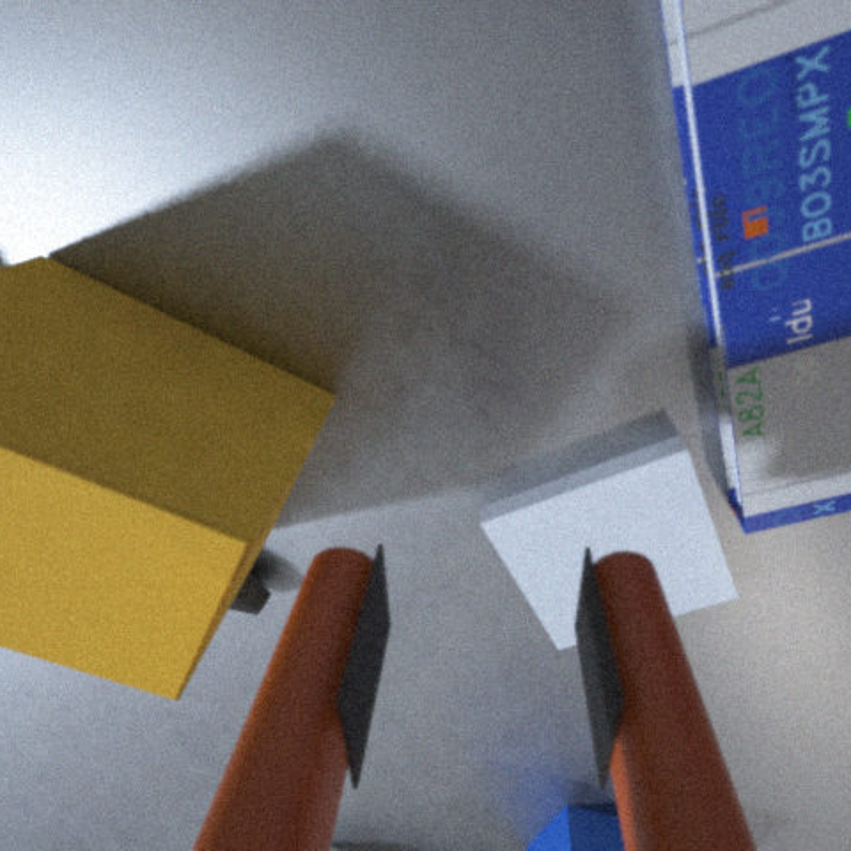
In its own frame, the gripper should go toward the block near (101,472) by 2.2 inches to the left and 1.1 inches up.
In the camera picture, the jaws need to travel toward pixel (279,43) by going up.
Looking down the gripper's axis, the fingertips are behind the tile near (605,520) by 1.4 inches.
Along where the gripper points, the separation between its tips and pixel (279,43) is 1.7 inches.
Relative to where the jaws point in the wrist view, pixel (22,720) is 4.4 inches down.
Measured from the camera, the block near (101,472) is 3.2 inches away.
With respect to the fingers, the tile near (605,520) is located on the right.
